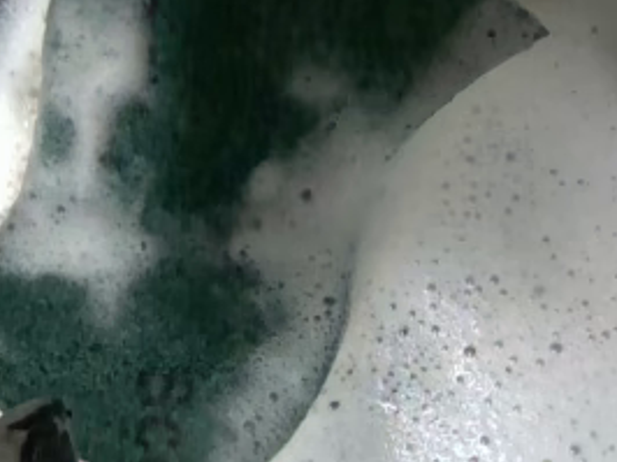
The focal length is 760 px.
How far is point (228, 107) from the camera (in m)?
0.14
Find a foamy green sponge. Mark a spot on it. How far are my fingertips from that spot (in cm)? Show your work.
Where the fingertips would meet: at (363, 445), depth ~ 9.5 cm
Foamy green sponge: at (228, 154), depth ~ 13.8 cm
Ahead = object depth - fingertip depth = 13.8 - 9.5 = 4.3 cm
Right of the fingertips ~ -2.5 cm
Down from the fingertips ~ -3.8 cm
Straight-line distance = sqrt(ahead**2 + right**2 + down**2) = sqrt(4.3**2 + (-2.5)**2 + (-3.8)**2) = 6.3 cm
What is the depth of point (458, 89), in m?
0.14
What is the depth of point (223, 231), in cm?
14.1
